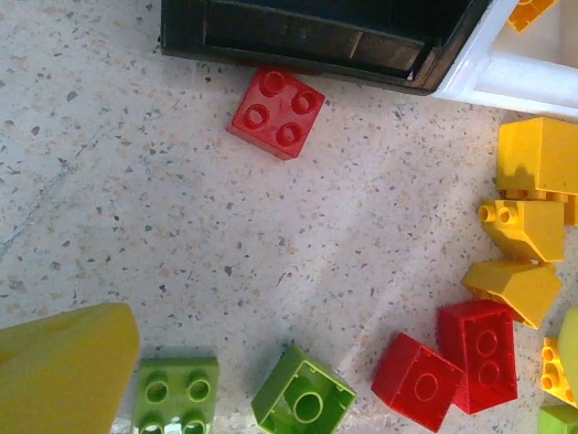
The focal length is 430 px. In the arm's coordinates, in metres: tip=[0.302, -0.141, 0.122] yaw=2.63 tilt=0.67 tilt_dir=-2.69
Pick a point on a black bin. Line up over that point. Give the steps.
Black bin: pixel (297, 32)
Spot straight below the gripper: (247, 259)
Gap right in the image ≈ 0.010 m
Gap up in the image ≈ 0.092 m
Image right, in the arm's axes = (cos(yaw), sin(yaw)) = (cos(2.63), sin(2.63)) = (-0.872, 0.490)
Image up, in the arm's axes = (-sin(yaw), cos(yaw)) = (-0.490, -0.872)
Move = gap right × image right + gap up × image up = 0.010 × (-0.872, 0.490) + 0.092 × (-0.490, -0.872) = (-0.054, -0.075) m
New position = tip + move = (0.302, -0.141) + (-0.054, -0.075) = (0.248, -0.216) m
Length of the move = √((-0.054)² + (-0.075)²) = 0.092 m
Lined up before the move (within 0.02 m)? 0.092 ≥ 0.02, so no
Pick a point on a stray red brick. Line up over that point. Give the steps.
Stray red brick: pixel (277, 113)
Spot straight below the gripper: (247, 259)
Gap right in the image ≈ 0.009 m
Gap up in the image ≈ 0.064 m
Image right, in the arm's axes = (cos(yaw), sin(yaw)) = (cos(2.63), sin(2.63)) = (-0.872, 0.490)
Image up, in the arm's axes = (-sin(yaw), cos(yaw)) = (-0.490, -0.872)
Move = gap right × image right + gap up × image up = 0.009 × (-0.872, 0.490) + 0.064 × (-0.490, -0.872) = (-0.039, -0.051) m
New position = tip + move = (0.302, -0.141) + (-0.039, -0.051) = (0.263, -0.192) m
Length of the move = √((-0.039)² + (-0.051)²) = 0.064 m
Lined up before the move (within 0.02 m)? 0.064 ≥ 0.02, so no
